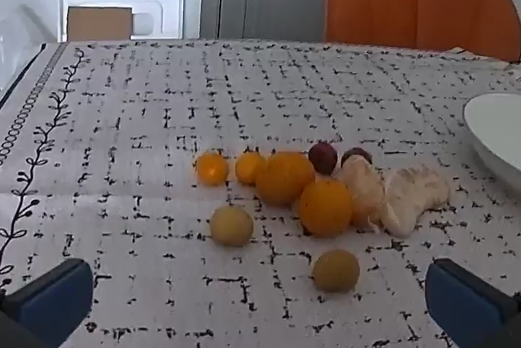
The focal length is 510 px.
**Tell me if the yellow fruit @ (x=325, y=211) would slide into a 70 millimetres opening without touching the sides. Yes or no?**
yes

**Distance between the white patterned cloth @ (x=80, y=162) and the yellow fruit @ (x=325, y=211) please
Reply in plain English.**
The real-world distance between the white patterned cloth @ (x=80, y=162) and the yellow fruit @ (x=325, y=211) is approximately 194 millimetres.

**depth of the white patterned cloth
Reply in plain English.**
The distance from the camera to the white patterned cloth is 381 millimetres.

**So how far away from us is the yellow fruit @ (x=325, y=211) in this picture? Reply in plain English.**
The yellow fruit @ (x=325, y=211) lies at roughly 328 millimetres from the camera.

